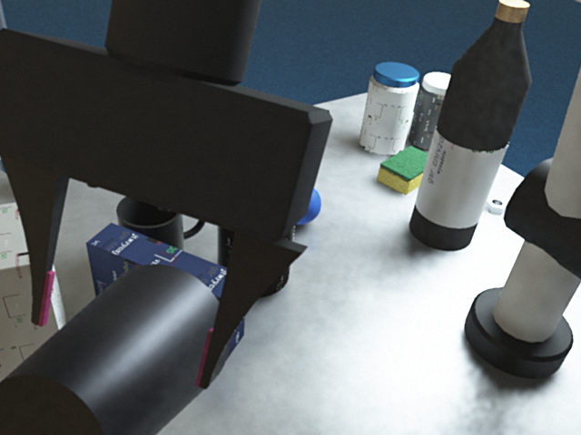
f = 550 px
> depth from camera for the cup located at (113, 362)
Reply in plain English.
Depth: 239 millimetres.
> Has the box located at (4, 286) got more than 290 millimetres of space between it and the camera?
yes
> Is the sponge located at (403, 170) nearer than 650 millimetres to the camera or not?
no
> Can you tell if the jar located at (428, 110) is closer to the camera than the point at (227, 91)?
no
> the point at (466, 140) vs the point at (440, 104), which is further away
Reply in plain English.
Probably the point at (440, 104).
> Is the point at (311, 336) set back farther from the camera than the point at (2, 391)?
yes
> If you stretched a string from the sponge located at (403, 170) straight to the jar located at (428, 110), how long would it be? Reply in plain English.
Straight line: 140 millimetres.
